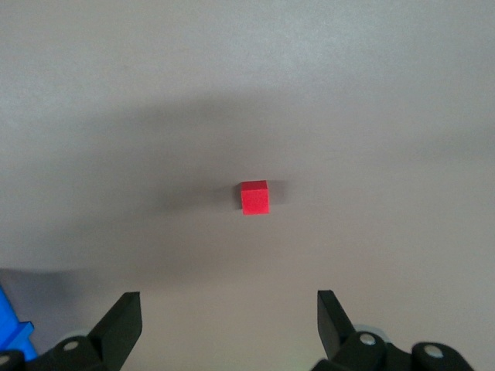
The red cube at (253, 191) measures 3.6 cm across.
